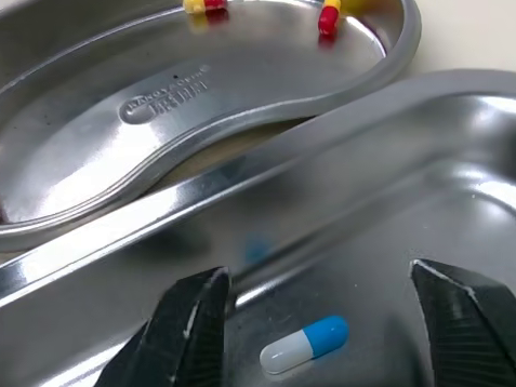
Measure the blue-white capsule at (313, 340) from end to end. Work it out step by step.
Physical span ~ 2.5 cm
Endpoints: (262, 365), (347, 325)
Apparent span = sqrt((347 - 262)**2 + (365 - 325)**2) = 94 px
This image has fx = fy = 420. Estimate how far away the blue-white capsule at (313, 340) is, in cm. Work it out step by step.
Distance = focal length * physical span / apparent span = 420 * 2.5 / 94 = 11.2 cm
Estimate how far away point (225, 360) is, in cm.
11.0
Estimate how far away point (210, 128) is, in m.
0.138
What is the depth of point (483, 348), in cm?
6.8
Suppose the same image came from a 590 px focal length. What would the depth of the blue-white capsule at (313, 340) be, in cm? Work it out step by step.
Distance = focal length * physical span / apparent span = 590 * 2.5 / 94 = 15.7 cm
